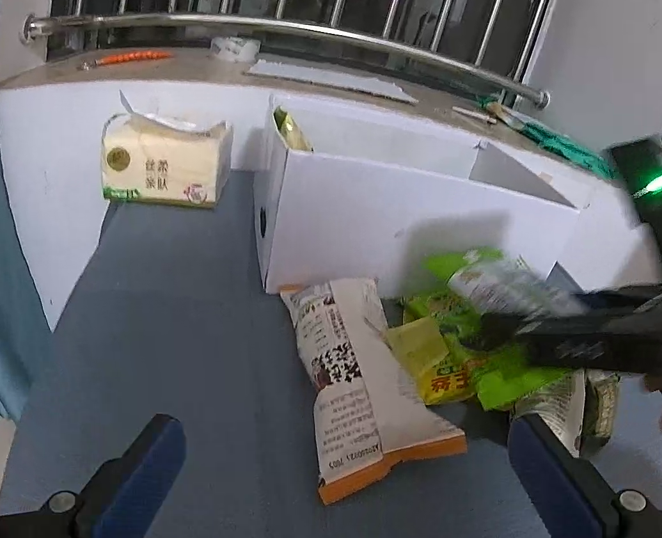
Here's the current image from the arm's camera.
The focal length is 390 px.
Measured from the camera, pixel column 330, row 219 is twenty-eight centimetres away.
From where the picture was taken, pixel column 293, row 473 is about nineteen centimetres away.
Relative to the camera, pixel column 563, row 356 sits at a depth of sixteen centimetres.
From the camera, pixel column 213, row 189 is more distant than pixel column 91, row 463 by twenty-three centimetres.
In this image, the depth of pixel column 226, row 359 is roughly twenty-five centimetres.
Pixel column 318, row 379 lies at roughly twenty-two centimetres from the camera.
